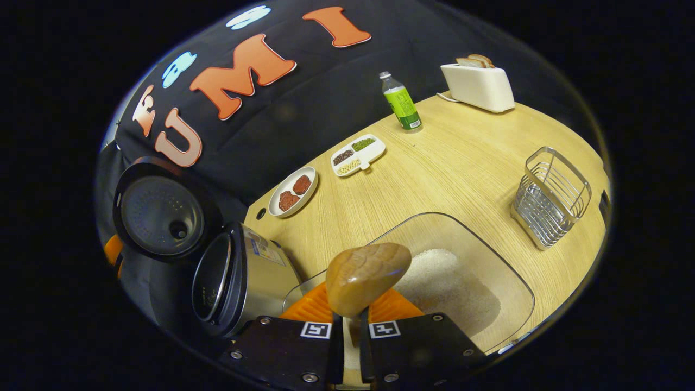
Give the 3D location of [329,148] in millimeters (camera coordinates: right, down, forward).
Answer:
(-84, -247, 719)

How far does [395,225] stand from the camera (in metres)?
0.291

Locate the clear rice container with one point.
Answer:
(467, 261)

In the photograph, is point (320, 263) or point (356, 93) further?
point (356, 93)

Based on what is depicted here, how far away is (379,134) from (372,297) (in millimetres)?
561

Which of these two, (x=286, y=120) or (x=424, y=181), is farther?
(x=286, y=120)

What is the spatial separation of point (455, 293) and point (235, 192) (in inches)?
39.36

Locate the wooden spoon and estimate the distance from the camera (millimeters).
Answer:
[367, 277], 77 millimeters

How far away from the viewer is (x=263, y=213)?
2.031 feet

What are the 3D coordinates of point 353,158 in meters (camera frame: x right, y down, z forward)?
(0.013, -0.135, 0.496)

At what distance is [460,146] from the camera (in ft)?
1.047

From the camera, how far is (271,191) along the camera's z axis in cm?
71.8

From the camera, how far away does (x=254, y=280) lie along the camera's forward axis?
0.568 ft

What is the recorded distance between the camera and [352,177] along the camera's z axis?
1.507ft

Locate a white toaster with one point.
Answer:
(477, 84)

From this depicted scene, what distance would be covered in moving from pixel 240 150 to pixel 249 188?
244 mm

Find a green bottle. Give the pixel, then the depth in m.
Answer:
[401, 106], 0.379 m

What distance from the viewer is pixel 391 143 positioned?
0.472 meters

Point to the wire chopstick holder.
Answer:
(551, 199)

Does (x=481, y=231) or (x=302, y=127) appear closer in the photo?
(x=481, y=231)

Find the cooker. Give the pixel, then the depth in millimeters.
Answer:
[239, 283], 154 millimeters

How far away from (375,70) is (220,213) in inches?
29.09

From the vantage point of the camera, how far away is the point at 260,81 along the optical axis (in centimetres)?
42.6
